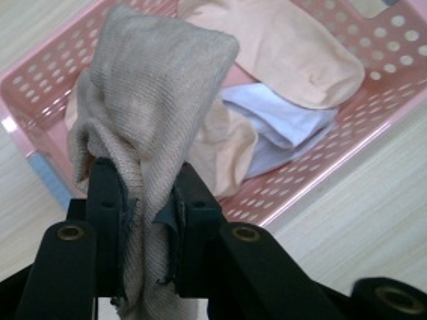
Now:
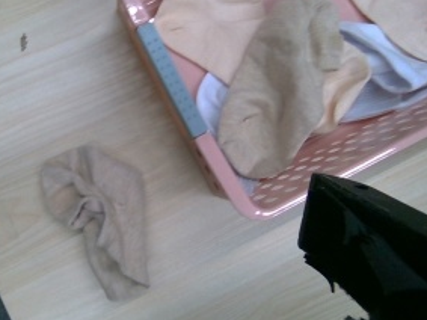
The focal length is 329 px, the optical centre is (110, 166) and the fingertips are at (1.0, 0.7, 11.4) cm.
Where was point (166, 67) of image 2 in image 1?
[56, 188]
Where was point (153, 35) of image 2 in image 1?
[41, 163]
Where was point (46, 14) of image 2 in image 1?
out of view
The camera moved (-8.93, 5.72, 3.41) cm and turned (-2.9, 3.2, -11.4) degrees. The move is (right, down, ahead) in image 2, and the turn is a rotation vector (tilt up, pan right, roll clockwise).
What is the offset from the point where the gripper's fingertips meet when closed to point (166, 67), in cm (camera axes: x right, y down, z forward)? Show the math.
Same point in image 1: (56, 188)
Lens distortion: small
Without the rotation = (56, 188) rotated by (2.9, -3.2, 11.4) degrees = (35, 159)
Parallax in x = 35 - 166 = -131 px
Pixels from centre = 35 - 110 = -75 px
Depth = (focal length * move right - pixels from centre * move ahead) / parallax = (329 * (-8.93) - (-75) * 3.41) / (-131) = (-2937.97 - (-255.75)) / (-131) = -2682.22 / (-131) = 20.5 cm
Right of the camera = (x - centre x) * depth / focal length = (166 - 110) * 20.5 / 329 = 3.5 cm
Down from the camera = (y - centre y) * depth / focal length = (67 - 166) * 20.5 / 329 = -6.2 cm
From the fingertips = (right, down, depth) - fingertips = (3.5, -6.2, 20.5) - (1.0, 0.7, 11.4) = (2.5, -6.9, 9.1) cm
Would closing now pinch that exact spot? no
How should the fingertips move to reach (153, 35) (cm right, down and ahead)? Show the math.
Same point in image 1: (41, 163)
Lens distortion: small
Without the rotation = (41, 163) rotated by (2.9, -3.2, 11.4) degrees = (25, 131)
Parallax in x = 25 - 153 = -128 px
Pixels from centre = 25 - 110 = -85 px
Depth = (focal length * move right - pixels from centre * move ahead) / parallax = (329 * (-8.93) - (-85) * 3.41) / (-128) = (-2937.97 - (-289.85)) / (-128) = -2648.12 / (-128) = 20.7 cm
Right of the camera = (x - centre x) * depth / focal length = (153 - 110) * 20.7 / 329 = 2.7 cm
Down from the camera = (y - centre y) * depth / focal length = (35 - 166) * 20.7 / 329 = -8.2 cm
From the fingertips = (right, down, depth) - fingertips = (2.7, -8.2, 20.7) - (1.0, 0.7, 11.4) = (1.7, -8.9, 9.3) cm
Would closing now pinch that exact spot? no
